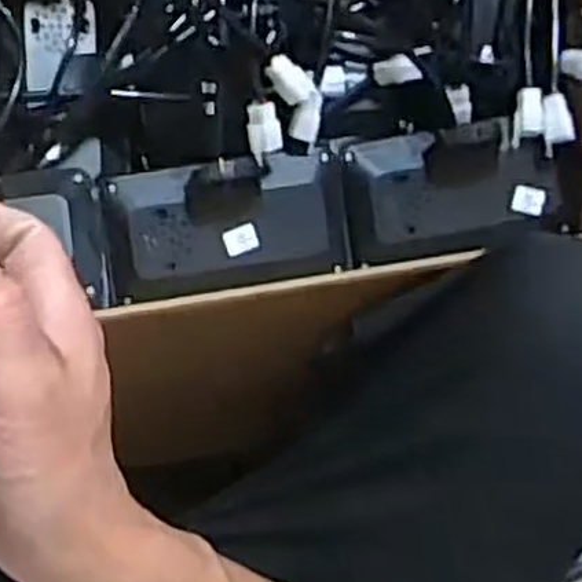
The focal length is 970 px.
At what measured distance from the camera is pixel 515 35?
70.6 centimetres

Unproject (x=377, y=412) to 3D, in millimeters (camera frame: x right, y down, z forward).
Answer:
(47, 68, 563)

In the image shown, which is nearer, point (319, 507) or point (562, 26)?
point (319, 507)

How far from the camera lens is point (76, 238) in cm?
59.9

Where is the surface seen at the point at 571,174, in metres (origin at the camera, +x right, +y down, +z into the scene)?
(0.185, -0.079, 0.694)

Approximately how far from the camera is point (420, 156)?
26.38 inches

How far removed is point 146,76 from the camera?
634 millimetres

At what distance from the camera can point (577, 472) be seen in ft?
1.63

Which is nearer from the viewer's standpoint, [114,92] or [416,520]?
[416,520]

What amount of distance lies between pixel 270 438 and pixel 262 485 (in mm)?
30

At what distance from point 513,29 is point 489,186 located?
11.6cm

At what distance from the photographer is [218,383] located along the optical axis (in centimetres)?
60.8

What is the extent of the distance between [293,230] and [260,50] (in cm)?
11.8

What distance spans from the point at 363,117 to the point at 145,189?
0.19 m

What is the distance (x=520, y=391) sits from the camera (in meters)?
0.51

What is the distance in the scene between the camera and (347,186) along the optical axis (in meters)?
0.67

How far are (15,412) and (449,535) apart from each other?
0.30 m

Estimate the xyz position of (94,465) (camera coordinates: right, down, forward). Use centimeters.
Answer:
(-7.1, 6.3, 34.4)

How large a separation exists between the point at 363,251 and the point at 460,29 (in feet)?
0.52

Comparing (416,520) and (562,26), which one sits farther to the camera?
(562,26)

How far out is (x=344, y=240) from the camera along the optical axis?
2.197 ft
